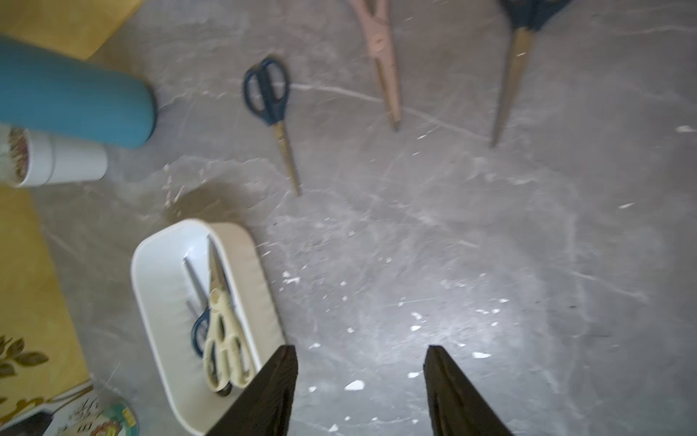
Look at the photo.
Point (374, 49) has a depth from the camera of 27.4 cm.
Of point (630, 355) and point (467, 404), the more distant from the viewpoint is point (630, 355).
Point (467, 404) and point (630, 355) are 28.4 cm apart.
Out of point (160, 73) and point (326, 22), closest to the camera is point (326, 22).
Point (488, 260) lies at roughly 25.5 cm from the camera.
